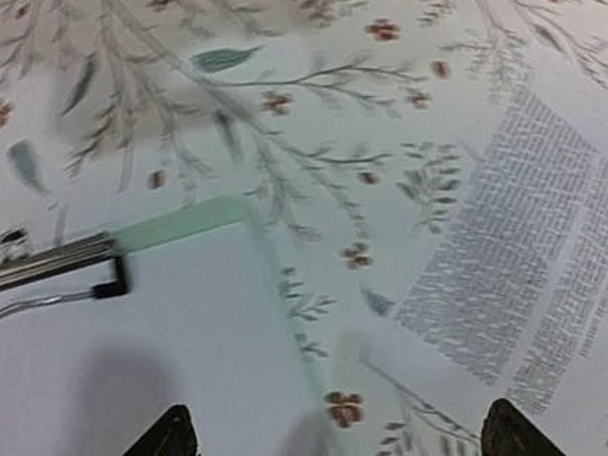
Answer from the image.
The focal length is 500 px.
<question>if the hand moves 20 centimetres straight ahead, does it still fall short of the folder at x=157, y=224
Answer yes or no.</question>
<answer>No</answer>
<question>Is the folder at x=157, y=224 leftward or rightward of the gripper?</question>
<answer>Left</answer>
